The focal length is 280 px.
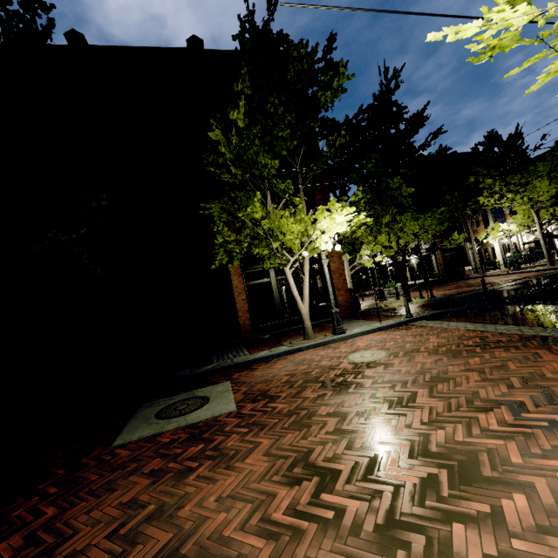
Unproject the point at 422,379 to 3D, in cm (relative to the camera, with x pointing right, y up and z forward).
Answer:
(243, -171, 473)

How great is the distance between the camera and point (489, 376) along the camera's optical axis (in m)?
4.36

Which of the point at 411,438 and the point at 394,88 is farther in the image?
the point at 394,88

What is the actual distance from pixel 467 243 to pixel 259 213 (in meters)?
28.2

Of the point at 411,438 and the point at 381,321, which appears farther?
the point at 381,321

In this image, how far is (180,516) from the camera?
2.67m

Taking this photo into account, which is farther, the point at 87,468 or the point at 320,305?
the point at 320,305

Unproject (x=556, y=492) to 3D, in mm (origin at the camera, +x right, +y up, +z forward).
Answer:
(2125, -1631, 2135)

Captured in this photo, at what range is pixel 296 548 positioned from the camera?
2.09 m

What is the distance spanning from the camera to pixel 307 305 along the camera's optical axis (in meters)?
9.85

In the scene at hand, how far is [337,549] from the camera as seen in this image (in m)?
2.02

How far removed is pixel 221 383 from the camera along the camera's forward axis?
22.7 ft

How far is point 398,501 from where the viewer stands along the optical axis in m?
2.33

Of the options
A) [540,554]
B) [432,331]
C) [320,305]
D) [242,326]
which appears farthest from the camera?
[320,305]

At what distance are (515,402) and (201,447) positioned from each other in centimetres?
414

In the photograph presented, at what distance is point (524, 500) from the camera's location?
212 centimetres

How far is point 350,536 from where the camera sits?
82.8 inches

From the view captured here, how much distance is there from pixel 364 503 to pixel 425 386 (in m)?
2.61

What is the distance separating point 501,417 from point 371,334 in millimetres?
6001

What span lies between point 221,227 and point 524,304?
393 inches

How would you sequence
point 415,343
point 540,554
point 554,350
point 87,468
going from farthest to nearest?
1. point 415,343
2. point 554,350
3. point 87,468
4. point 540,554

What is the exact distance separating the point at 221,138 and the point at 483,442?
27.6 feet

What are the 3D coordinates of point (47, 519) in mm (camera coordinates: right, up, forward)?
(-2502, -2596, 3016)
